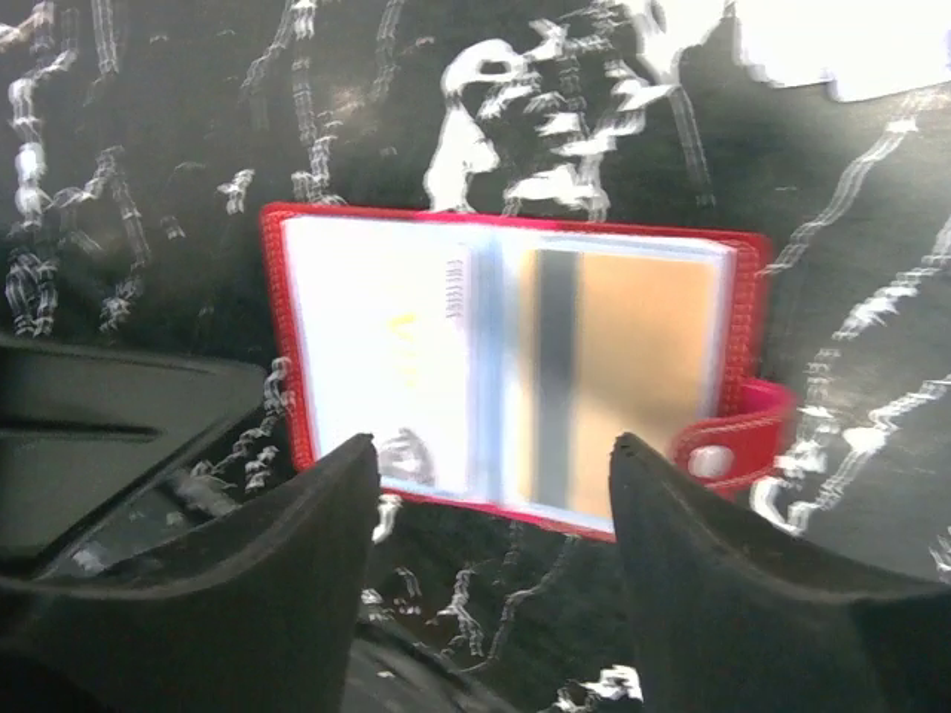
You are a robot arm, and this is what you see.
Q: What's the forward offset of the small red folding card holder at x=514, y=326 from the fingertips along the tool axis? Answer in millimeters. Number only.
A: 55
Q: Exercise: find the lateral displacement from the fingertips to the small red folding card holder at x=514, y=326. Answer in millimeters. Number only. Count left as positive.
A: -7
